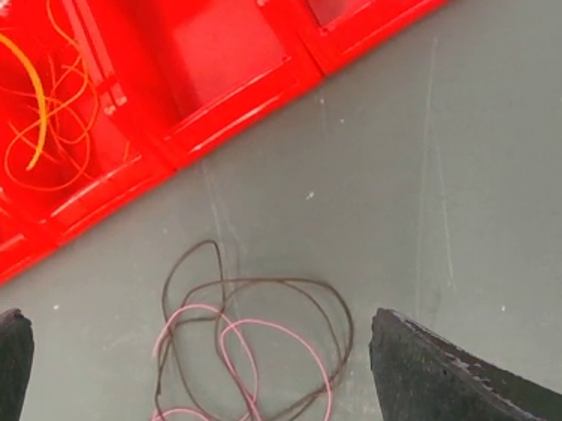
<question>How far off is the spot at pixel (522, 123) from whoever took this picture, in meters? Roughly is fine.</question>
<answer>Somewhere near 0.37 m.</answer>
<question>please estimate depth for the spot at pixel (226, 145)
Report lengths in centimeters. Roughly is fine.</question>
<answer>44 cm, roughly.</answer>
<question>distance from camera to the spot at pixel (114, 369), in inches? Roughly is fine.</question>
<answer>I'd say 18 in.</answer>
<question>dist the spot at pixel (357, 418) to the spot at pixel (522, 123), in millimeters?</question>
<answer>About 210 mm, straight-line.</answer>
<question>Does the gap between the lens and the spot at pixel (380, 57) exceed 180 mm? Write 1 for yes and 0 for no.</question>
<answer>1</answer>
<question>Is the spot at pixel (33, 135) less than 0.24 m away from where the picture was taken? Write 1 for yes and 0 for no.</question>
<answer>0</answer>
